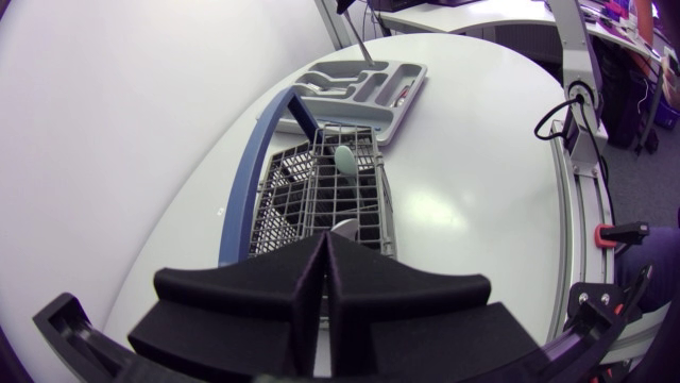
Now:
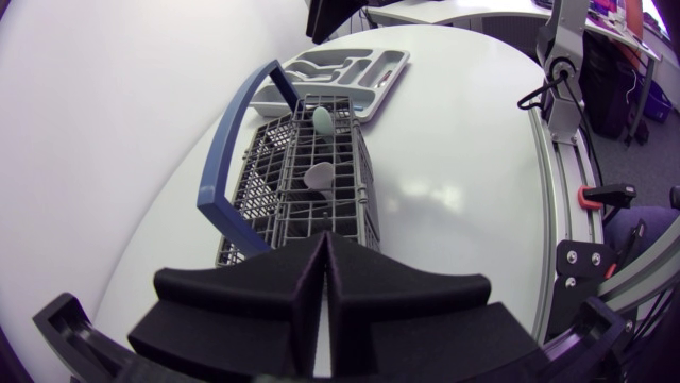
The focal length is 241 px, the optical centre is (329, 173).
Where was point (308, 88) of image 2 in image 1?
[323, 106]
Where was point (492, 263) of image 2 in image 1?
[505, 294]
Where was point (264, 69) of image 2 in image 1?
[281, 101]
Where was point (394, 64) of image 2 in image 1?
[411, 78]
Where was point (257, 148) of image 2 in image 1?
[273, 180]
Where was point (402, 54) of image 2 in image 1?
[419, 68]
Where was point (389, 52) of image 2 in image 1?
[405, 66]
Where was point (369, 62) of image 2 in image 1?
[385, 76]
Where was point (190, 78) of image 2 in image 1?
[201, 87]
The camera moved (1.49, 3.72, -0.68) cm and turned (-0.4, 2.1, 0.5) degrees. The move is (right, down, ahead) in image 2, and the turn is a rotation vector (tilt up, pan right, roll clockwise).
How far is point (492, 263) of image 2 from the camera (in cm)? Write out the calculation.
Same point in image 1: (505, 294)
Lens distortion: too large to triangulate
Depth by eye: about 21.9 cm
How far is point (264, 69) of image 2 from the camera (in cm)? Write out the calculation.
Same point in image 1: (281, 101)
Lens distortion: too large to triangulate
Depth by eye: about 22.6 cm
